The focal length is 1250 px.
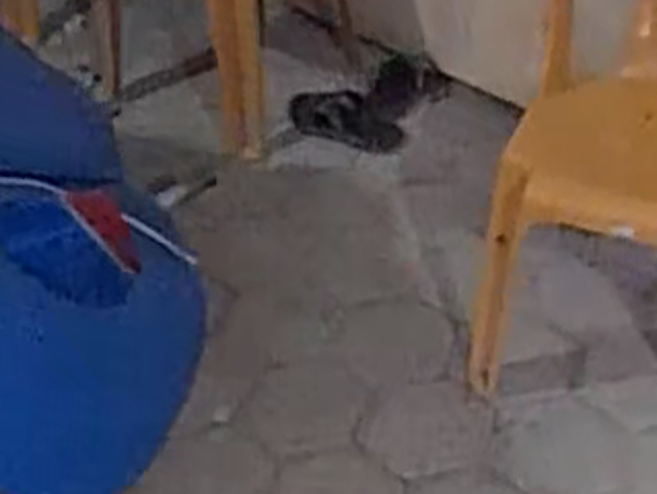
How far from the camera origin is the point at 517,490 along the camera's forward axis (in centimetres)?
184.7

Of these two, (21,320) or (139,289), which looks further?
(139,289)

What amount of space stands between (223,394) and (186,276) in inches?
11.24

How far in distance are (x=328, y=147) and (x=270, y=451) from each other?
734 millimetres

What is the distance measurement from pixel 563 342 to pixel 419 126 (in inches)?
25.25

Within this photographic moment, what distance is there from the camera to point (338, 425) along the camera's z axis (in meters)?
1.961

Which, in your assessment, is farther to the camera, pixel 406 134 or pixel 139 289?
pixel 406 134

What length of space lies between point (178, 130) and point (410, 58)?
21.86 inches

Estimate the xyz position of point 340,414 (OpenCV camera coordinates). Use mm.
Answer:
(19, 259, 1966)

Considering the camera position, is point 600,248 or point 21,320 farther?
point 600,248

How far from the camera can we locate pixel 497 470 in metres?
1.870

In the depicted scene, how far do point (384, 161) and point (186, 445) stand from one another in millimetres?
764

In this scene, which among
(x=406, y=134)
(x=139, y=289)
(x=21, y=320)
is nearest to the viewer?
(x=21, y=320)

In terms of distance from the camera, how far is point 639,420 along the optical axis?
1.872 m

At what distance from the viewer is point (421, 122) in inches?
98.87

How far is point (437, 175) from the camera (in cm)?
238.3

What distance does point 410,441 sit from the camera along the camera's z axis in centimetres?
191.8

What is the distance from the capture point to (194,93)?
108.40 inches

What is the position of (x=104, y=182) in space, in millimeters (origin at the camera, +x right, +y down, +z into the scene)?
(-310, -90, 1737)

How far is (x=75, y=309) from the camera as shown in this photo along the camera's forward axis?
142.5 cm

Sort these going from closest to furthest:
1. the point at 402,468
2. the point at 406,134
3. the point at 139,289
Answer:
the point at 139,289 < the point at 402,468 < the point at 406,134

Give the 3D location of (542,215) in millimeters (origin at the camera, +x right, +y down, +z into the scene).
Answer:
(290, -43, 1696)

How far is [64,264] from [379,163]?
1099mm
